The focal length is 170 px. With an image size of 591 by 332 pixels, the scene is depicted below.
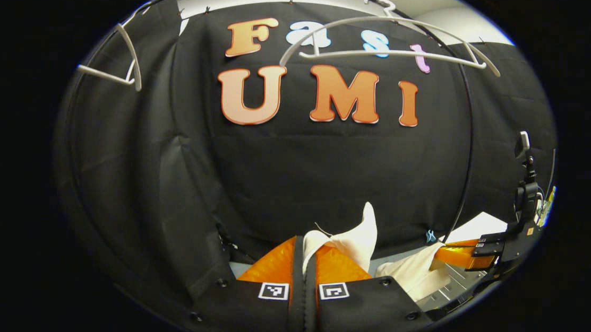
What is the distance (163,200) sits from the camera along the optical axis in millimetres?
566

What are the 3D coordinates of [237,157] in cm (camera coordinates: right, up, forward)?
(-28.6, 4.4, 80.3)

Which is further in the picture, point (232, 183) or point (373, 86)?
point (232, 183)

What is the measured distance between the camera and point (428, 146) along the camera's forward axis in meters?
0.778

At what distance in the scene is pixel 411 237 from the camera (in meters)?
0.994

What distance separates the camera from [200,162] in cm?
80.9

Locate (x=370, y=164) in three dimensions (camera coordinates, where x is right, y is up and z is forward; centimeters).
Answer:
(38.8, 0.9, 81.4)

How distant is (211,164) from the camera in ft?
2.785

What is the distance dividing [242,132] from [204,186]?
15.92 inches

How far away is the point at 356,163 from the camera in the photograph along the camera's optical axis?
0.813m

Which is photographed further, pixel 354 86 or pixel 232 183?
pixel 232 183

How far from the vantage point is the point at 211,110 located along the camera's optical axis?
2.426 ft

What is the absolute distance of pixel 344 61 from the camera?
0.671 m

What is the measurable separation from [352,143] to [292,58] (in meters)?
0.567

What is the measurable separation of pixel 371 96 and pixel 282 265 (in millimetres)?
861

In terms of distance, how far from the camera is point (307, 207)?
888 millimetres

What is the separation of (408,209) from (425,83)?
0.919 meters

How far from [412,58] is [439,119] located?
462 millimetres

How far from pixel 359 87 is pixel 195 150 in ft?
2.957

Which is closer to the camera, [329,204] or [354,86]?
[354,86]

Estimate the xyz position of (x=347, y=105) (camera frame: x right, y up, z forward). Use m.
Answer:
(0.239, 0.320, 0.722)
